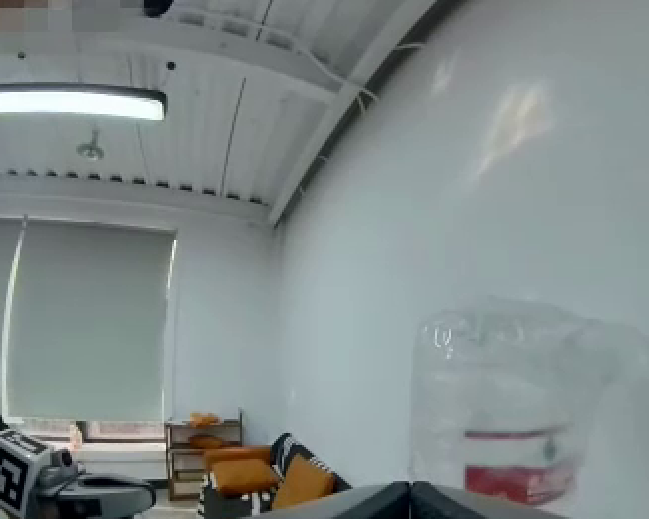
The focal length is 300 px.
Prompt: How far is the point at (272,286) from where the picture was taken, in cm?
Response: 312.4 cm.

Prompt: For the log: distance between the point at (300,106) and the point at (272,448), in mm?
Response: Roughly 2421 mm in a straight line.

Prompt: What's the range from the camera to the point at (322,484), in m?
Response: Maybe 1.168 m.

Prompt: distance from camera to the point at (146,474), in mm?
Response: Roughly 2270 mm.

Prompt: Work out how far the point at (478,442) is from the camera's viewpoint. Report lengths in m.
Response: That's 0.261 m.

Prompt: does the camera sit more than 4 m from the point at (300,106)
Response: no

